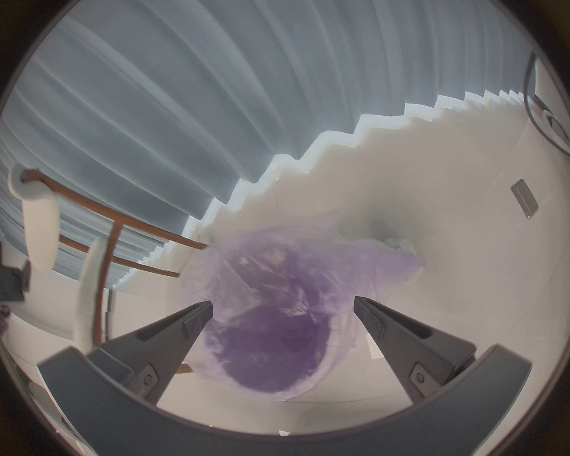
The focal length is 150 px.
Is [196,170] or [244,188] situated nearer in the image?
[196,170]

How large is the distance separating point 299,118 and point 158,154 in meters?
0.493

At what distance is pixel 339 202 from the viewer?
444 mm

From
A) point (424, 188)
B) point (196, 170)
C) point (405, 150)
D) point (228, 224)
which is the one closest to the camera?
point (424, 188)

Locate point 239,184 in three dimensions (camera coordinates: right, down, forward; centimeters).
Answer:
(-21.6, -21.1, 70.8)

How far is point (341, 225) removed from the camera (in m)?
0.416

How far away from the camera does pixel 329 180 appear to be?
0.491 m

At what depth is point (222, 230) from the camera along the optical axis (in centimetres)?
63.4

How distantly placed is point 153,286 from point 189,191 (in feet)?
2.565

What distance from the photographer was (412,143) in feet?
1.288

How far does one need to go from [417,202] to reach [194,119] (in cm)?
65.6

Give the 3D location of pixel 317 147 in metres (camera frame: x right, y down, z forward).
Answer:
(0.132, -0.329, 0.576)

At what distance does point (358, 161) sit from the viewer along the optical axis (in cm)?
46.6

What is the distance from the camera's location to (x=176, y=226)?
0.782 meters

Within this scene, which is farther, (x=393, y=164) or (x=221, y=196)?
(x=221, y=196)

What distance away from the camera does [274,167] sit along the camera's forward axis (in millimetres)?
640

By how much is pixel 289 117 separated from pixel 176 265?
35.70 inches

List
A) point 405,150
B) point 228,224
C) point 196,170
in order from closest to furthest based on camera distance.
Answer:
point 405,150, point 196,170, point 228,224

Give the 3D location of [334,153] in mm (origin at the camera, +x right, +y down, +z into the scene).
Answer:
(185, -281, 528)

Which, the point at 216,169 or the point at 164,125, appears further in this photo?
the point at 216,169

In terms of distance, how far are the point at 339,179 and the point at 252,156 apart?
0.329 metres

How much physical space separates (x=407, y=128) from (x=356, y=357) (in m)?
0.744

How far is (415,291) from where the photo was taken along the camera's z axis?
26.8cm
